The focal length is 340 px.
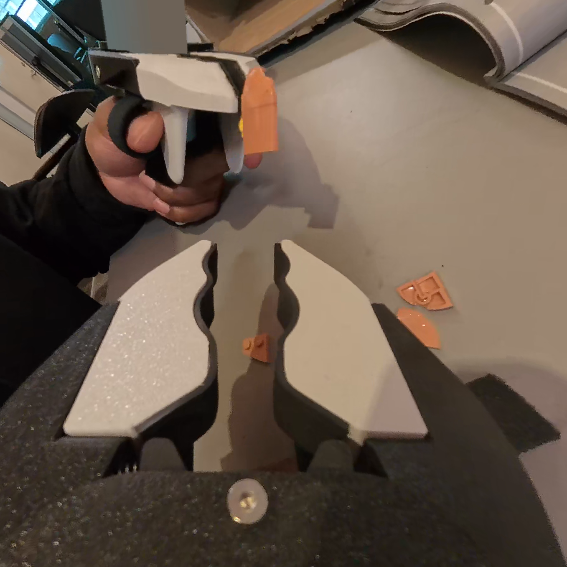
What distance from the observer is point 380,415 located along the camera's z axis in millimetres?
70

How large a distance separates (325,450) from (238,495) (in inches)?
0.68

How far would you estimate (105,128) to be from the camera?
0.199 m

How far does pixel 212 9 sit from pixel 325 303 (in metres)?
0.463

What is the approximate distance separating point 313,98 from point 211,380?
0.244m

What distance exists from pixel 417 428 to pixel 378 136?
17.5cm

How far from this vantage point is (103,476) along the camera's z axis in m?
0.054

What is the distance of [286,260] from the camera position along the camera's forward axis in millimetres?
115

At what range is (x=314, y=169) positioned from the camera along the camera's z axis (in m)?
0.218

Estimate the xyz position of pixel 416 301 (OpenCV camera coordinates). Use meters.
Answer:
(0.053, 0.007, 0.146)

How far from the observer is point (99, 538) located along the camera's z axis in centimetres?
4.4

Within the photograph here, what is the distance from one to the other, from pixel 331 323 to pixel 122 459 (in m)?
0.056

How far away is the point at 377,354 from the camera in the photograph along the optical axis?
0.083 metres

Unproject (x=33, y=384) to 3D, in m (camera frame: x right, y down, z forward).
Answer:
(-0.052, 0.021, 0.066)

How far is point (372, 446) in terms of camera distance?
6.5 centimetres

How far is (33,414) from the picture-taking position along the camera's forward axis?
0.199ft

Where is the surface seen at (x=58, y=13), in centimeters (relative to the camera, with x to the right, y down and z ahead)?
(-116.6, -139.8, 155.8)
